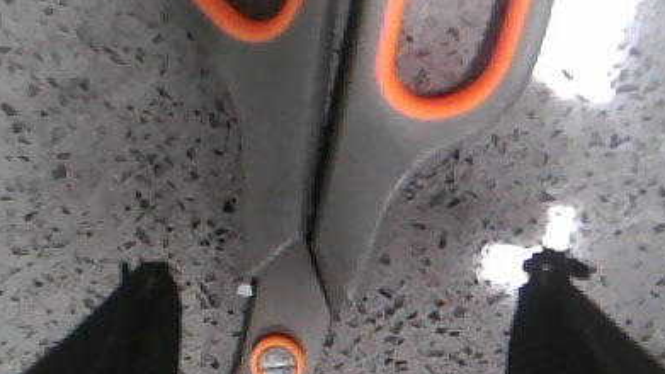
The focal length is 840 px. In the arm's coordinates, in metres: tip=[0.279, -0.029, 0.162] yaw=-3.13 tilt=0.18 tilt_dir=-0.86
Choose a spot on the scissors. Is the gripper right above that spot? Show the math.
Scissors: at (283, 109)
Where the gripper would land: (368, 222)
Gap right in the picture ~ -0.017 m
Gap up in the picture ~ 0.020 m
Picture right, in the arm's axes = (cos(yaw), sin(yaw)) = (cos(-3.13), sin(-3.13)) = (-1.000, -0.012)
Picture up, in the arm's axes = (-sin(yaw), cos(yaw)) = (0.012, -1.000)
Move = gap right * picture right + gap up * picture up = -0.017 * (-1.000, -0.012) + 0.020 * (0.012, -1.000) = (0.017, -0.020) m
Goal = tip + move = (0.279, -0.029) + (0.017, -0.020) = (0.296, -0.049) m
Length of the move = sqrt(0.017**2 + (-0.020)**2) = 0.026 m
Lined up (within 0.02 m)? 0.026 >= 0.02, so no
